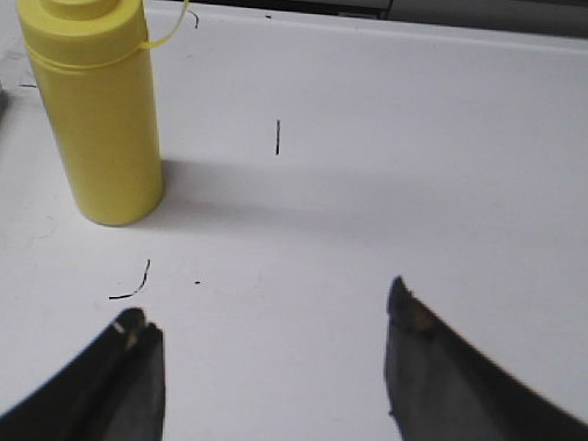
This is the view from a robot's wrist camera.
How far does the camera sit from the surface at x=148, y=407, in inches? 4.0 in or so.
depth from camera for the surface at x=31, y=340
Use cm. Roughly 34.2 cm from the viewpoint.
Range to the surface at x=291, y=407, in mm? Estimated at 341 mm.
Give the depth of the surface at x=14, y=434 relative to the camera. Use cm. 7.0 cm or so.
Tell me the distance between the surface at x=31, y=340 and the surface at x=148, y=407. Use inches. 10.9 in
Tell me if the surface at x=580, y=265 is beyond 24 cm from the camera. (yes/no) Yes.
